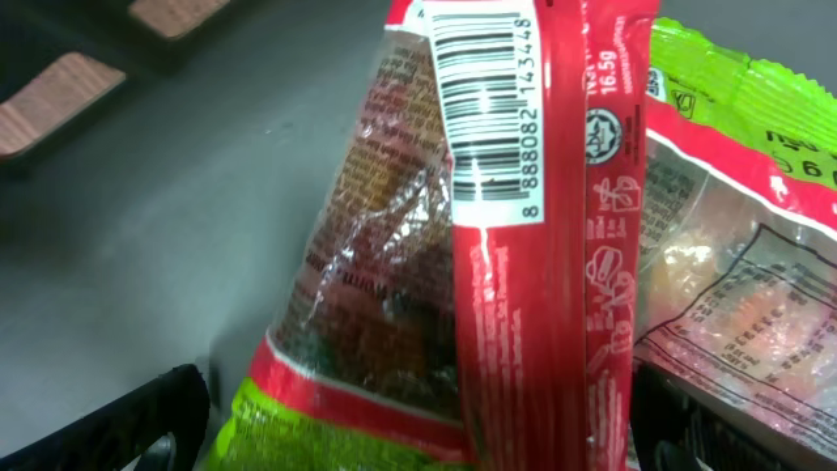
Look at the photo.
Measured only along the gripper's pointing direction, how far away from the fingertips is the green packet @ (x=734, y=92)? about 2.0 cm
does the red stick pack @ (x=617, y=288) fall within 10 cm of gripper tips yes
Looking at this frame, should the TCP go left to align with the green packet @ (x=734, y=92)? no
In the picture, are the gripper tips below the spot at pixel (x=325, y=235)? yes
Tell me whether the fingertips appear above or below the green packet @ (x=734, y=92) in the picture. below
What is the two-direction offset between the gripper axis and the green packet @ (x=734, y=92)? right 6.5 cm and up 6.1 cm
